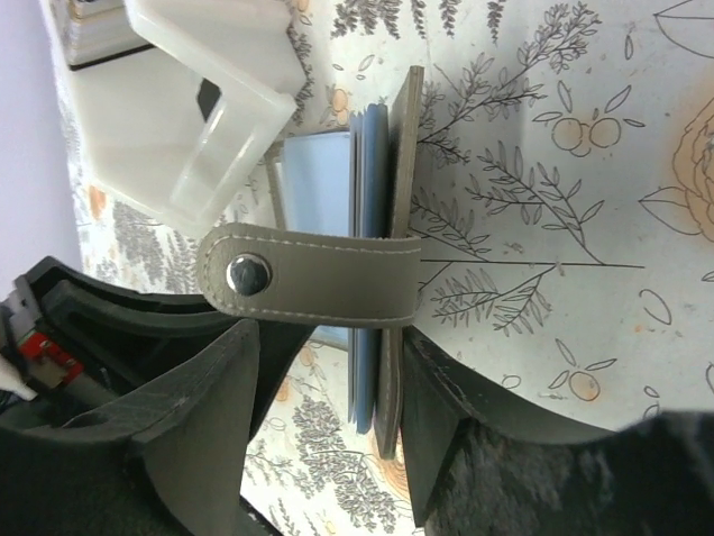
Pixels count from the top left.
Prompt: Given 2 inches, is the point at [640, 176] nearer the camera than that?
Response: no

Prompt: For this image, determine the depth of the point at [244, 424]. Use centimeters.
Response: 12.3 centimeters

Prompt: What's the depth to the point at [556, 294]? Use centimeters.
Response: 15.7 centimeters

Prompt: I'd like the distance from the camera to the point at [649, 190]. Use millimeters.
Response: 133 millimeters

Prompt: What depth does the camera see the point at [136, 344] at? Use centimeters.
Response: 17.0 centimeters

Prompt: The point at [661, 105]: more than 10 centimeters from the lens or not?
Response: yes

